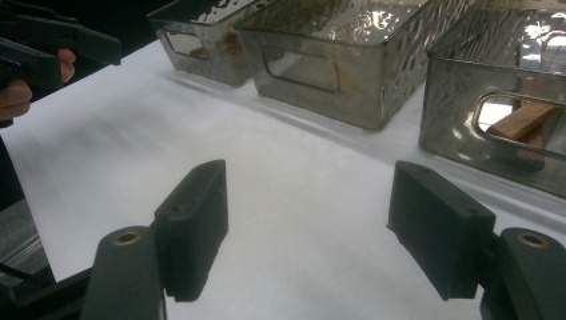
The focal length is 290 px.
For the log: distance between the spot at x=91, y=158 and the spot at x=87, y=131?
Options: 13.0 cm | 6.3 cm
6.3 cm
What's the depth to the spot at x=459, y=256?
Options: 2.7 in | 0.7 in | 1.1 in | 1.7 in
2.7 in
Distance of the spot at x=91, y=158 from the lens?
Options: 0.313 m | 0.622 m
0.313 m
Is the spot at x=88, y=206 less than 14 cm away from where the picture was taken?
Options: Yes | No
No
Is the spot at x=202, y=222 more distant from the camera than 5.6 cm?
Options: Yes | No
Yes
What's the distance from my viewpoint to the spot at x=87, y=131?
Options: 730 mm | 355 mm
355 mm
